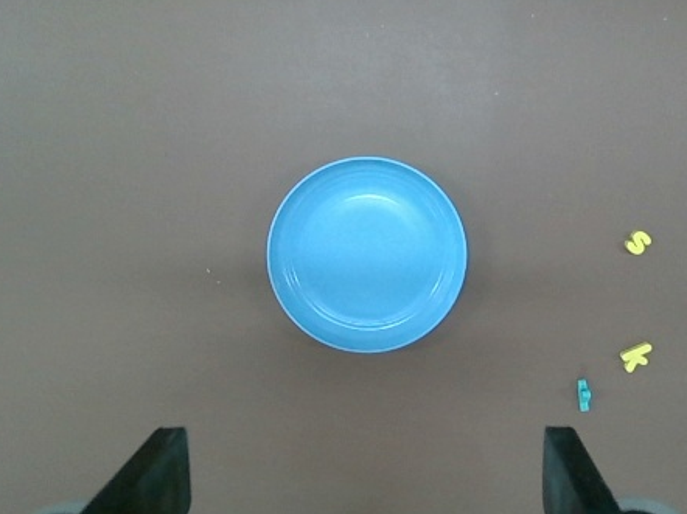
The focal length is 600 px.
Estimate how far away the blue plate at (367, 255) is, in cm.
59.4
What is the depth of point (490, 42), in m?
0.603
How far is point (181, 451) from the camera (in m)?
0.145
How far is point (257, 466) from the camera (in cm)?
64.2
